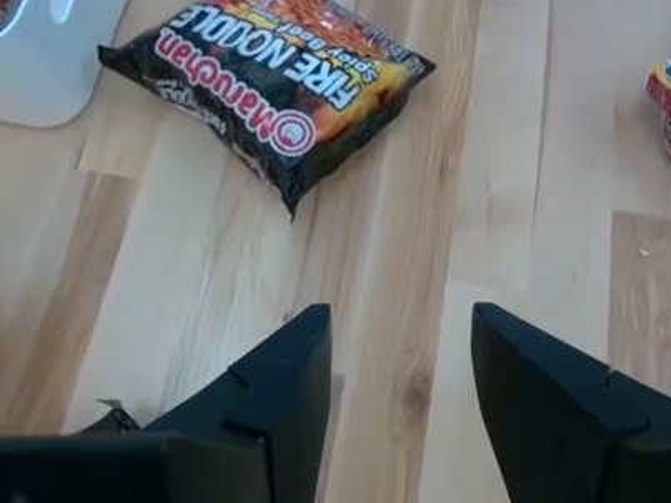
left or right from the gripper to the packet at (297, 79) = left
the white bin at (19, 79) L/R of the gripper = left
Cam-frame end effector up/down to face the white bin = up
forward end effector travel left to the packet at (297, 79) (inches) = 7.2
